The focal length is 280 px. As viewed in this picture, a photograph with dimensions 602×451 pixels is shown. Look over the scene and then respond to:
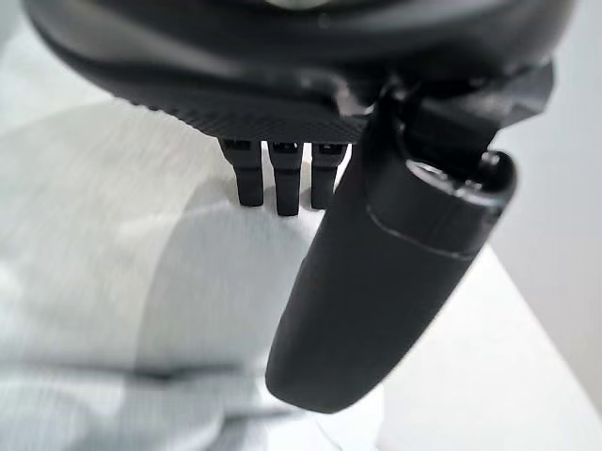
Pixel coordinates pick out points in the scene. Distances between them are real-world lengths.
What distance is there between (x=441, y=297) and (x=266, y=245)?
137mm

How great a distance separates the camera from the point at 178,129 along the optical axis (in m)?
0.198

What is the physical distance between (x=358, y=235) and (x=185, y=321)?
0.146 m

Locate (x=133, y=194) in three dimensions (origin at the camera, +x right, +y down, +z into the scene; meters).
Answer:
(-0.119, -0.027, 0.188)

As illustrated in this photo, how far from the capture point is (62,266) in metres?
0.164

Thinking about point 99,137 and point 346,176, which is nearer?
point 346,176

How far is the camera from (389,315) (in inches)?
2.66

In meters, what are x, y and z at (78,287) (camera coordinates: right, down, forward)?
(-0.134, 0.029, 0.161)

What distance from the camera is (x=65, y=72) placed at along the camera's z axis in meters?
0.196

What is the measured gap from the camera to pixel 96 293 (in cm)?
16.3

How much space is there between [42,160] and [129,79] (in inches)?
7.05

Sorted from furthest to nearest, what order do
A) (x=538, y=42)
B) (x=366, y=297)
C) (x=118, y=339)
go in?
(x=118, y=339) → (x=366, y=297) → (x=538, y=42)

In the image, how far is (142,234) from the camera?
0.600 ft

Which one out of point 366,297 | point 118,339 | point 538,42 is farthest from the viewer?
point 118,339

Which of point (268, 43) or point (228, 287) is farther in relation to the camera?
point (228, 287)

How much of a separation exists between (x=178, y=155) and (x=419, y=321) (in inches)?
7.51

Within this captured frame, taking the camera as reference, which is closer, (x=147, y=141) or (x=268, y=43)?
(x=268, y=43)

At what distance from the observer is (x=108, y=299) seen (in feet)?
0.537

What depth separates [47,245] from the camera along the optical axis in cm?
16.6

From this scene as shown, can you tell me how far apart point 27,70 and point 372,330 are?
296mm

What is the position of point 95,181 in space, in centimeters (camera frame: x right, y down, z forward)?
(-14.0, -3.5, 18.3)

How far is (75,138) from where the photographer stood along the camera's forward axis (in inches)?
7.33

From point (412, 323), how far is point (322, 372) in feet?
0.099
